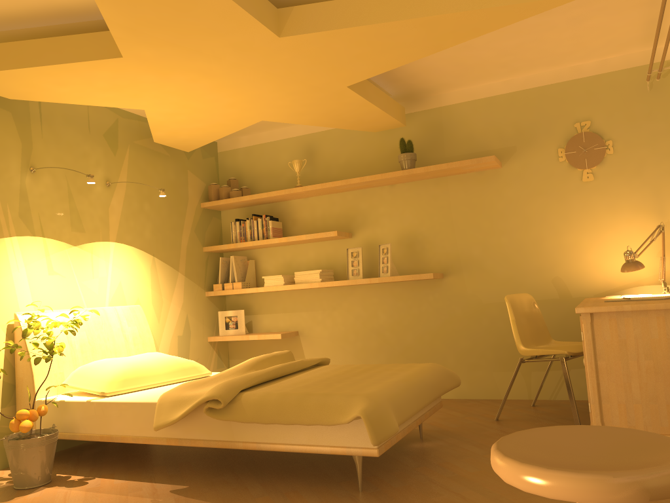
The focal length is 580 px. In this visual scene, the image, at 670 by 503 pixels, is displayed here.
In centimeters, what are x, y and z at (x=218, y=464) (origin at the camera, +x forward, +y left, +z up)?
(313, 63, -114)

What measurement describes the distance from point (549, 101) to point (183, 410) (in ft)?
10.9

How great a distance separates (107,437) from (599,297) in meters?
3.19

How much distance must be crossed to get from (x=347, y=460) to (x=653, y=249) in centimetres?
256

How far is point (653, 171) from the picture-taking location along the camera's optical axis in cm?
398

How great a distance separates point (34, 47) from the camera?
304 cm

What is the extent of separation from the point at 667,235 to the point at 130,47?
3546 mm

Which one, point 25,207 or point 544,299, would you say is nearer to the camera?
point 25,207

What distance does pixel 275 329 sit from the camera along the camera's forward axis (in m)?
5.20

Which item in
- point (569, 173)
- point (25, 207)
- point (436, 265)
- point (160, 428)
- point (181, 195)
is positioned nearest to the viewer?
point (160, 428)

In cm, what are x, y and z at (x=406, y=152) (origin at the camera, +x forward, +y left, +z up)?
(448, -55, 76)

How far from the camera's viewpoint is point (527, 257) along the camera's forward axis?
431cm

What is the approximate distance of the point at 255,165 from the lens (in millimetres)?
5361

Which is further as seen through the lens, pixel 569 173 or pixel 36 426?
pixel 569 173

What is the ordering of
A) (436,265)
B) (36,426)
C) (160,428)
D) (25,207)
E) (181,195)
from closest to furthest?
(160,428), (36,426), (25,207), (436,265), (181,195)

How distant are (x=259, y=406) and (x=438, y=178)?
2630 mm

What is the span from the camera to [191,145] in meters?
4.72

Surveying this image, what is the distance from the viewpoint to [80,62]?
3013 millimetres

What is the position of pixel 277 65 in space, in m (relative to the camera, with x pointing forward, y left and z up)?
(3.22, 0.32, 1.03)

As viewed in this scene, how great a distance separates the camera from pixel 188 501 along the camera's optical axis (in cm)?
256

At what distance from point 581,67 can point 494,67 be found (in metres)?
0.65

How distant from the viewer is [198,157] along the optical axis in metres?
5.27

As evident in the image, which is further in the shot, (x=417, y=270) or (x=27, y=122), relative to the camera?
(x=417, y=270)
